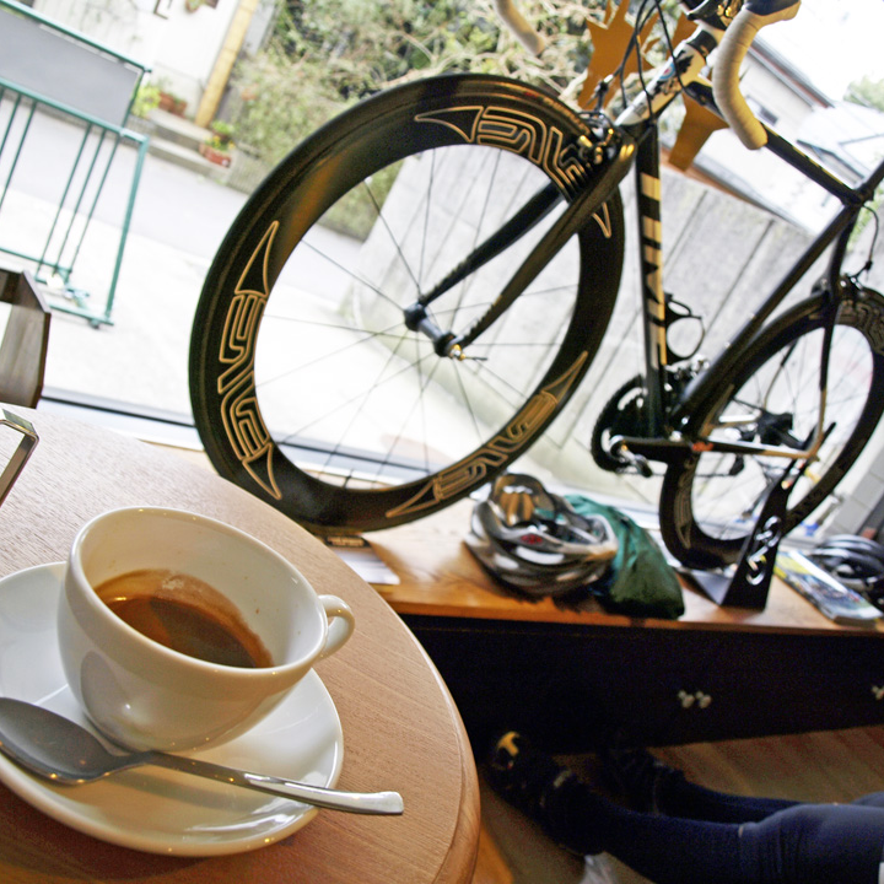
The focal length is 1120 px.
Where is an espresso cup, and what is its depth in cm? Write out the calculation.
Position in the image: (205, 605)
Opposite edges: (58, 618), (348, 637)
Size in pixels = √((348 − 58)² + (637 − 618)²) = 291 px
True size ≈ 9.9 cm
Distance = focal length × true size / size in pixels = 1120 × 9.9 / 291 = 38.1 cm
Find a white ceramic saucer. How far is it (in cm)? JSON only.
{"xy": [139, 794], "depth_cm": 36.5}
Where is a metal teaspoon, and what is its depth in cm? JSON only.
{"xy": [95, 760], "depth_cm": 36.1}
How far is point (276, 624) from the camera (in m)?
0.40
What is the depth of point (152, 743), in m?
0.37
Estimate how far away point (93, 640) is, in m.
0.36
